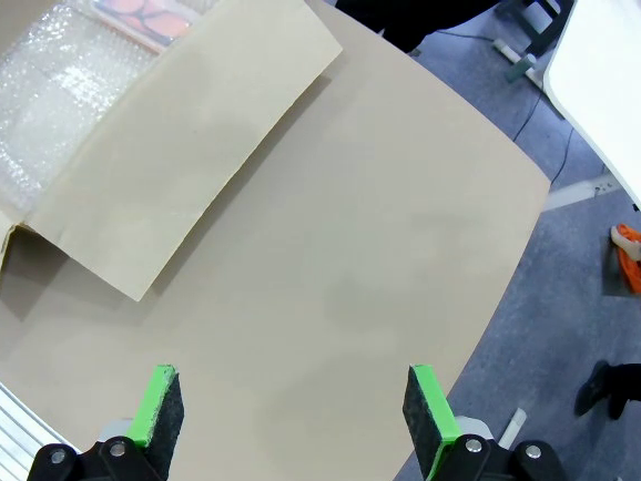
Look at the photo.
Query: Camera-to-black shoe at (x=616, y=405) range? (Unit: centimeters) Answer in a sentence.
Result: The depth of the black shoe at (x=616, y=405) is 155.0cm.
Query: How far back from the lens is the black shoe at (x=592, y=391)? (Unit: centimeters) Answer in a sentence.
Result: The estimated depth of the black shoe at (x=592, y=391) from the camera is 150.9cm.
